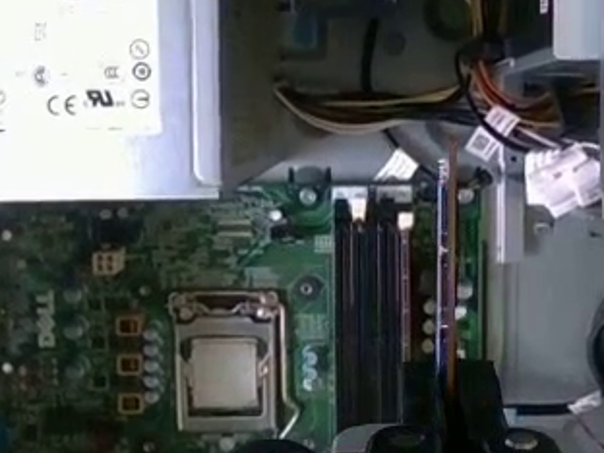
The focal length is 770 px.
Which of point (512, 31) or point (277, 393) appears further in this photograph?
point (277, 393)

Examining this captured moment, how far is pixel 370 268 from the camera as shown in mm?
351

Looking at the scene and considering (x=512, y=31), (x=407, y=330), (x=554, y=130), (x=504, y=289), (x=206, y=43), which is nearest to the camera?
(x=206, y=43)

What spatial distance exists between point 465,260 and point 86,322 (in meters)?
0.179

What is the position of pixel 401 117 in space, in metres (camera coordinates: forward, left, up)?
(0.348, -0.046, 0.051)

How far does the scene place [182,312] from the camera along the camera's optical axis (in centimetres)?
36.8

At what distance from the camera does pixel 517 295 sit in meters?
0.372

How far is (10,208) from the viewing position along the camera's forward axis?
0.368 meters

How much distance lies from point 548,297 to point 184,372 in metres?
0.178

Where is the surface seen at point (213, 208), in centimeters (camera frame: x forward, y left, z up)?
(36.1, 4.0, 0.9)

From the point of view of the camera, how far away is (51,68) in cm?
21.4

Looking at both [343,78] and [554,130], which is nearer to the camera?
[554,130]

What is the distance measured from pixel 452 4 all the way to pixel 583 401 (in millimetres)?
197

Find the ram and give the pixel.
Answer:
(446,264)

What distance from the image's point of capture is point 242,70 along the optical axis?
24.8cm

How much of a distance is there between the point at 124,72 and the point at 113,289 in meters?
0.178

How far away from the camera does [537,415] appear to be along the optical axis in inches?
14.17

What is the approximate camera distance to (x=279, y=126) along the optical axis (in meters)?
0.349

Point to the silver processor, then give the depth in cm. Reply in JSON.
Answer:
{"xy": [229, 374], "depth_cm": 36.8}
